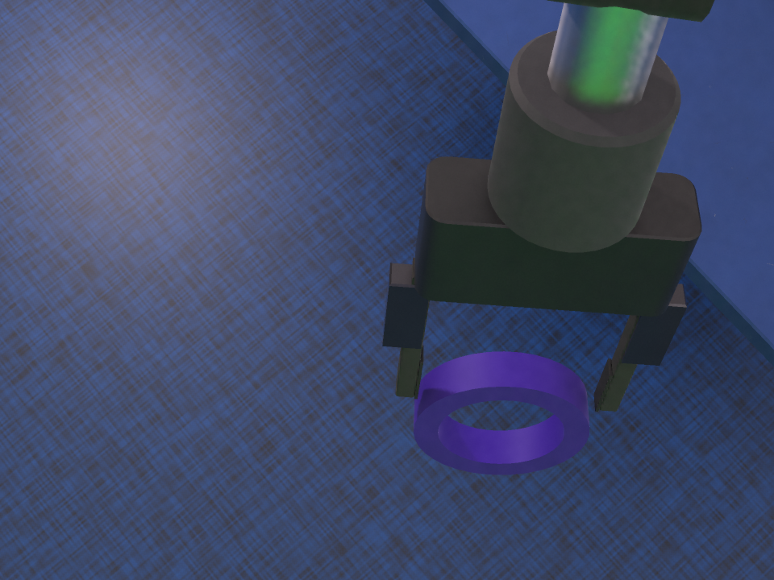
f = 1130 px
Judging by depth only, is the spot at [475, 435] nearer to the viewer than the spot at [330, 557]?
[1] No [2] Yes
[2] Yes
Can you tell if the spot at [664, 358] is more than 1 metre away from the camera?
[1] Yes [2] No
[1] Yes
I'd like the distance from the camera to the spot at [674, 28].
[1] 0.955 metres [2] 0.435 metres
[1] 0.955 metres
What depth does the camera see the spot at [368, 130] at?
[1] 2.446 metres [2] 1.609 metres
[2] 1.609 metres
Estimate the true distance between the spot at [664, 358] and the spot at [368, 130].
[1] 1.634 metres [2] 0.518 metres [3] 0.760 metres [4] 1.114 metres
[2] 0.518 metres
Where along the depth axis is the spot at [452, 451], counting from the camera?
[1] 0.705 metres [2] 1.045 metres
[1] 0.705 metres
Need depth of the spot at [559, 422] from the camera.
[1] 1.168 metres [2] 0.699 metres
[2] 0.699 metres
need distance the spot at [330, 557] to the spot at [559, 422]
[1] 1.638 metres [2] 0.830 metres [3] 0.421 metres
[2] 0.830 metres
